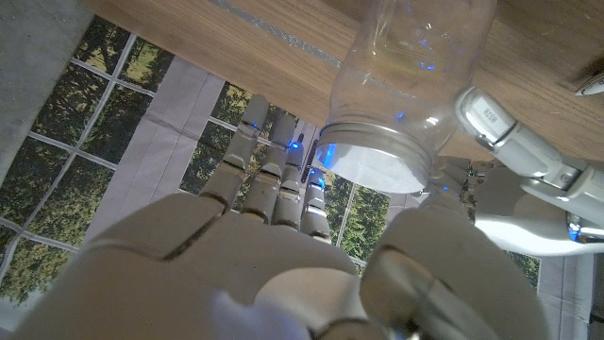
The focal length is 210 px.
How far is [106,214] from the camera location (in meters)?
0.505

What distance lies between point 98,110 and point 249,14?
48.7cm

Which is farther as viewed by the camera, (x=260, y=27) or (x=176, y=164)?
(x=176, y=164)

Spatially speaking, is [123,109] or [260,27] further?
[123,109]

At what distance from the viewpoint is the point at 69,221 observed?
0.494 metres

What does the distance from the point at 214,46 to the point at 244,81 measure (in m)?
0.099

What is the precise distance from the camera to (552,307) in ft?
2.008

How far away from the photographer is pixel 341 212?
58.5 centimetres

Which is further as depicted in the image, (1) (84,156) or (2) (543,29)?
(1) (84,156)

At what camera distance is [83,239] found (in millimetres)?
493

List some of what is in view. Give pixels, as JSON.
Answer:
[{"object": "jar", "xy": [414, 57]}, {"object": "lid", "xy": [372, 170]}]

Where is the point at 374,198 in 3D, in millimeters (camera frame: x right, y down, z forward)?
(197, 56, 605)

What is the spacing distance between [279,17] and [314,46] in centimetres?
6.6

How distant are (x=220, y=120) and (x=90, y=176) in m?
0.330

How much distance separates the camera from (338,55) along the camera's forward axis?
344 mm

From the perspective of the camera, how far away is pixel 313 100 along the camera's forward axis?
19.28 inches

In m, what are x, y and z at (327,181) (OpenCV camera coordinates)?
(0.063, 0.011, 0.593)

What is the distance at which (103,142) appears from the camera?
52.9cm
